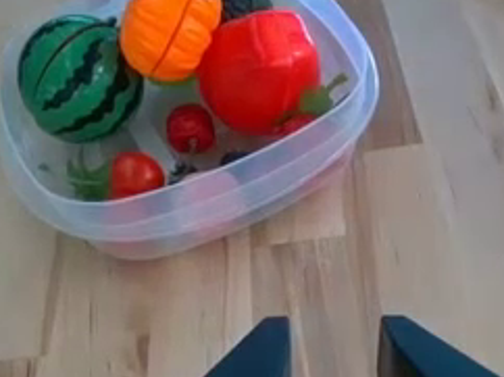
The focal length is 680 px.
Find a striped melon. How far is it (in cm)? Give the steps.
Location: (80, 82)
Edges: (49, 21), (104, 135)
Size in the image = √((104 - 49)² + (135 - 21)²) = 127 px
True size ≈ 5.8 cm
Distance from the camera = focal length · true size / size in the image = 680 · 5.8 / 127 = 31.1 cm
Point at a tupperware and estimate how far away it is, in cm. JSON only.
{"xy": [148, 225], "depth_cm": 26.6}
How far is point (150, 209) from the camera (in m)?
0.264
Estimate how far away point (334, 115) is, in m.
0.266
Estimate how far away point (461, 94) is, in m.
0.341
